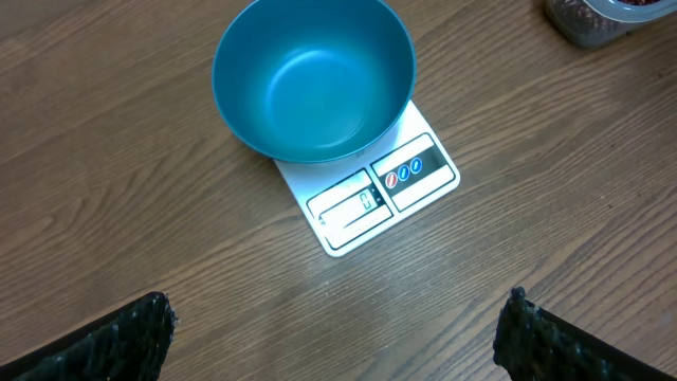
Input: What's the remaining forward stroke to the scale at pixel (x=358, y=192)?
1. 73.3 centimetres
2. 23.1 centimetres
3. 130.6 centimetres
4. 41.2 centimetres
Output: 2
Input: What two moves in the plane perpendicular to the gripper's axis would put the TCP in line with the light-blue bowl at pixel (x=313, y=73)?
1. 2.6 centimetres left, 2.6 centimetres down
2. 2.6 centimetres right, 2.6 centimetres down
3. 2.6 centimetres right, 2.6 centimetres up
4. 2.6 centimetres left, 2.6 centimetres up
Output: 4
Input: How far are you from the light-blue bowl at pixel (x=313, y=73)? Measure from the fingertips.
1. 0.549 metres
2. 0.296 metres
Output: 2
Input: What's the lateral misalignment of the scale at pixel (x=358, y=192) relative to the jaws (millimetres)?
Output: 18 millimetres right
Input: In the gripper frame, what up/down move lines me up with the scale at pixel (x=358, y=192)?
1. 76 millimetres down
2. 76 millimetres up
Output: 1
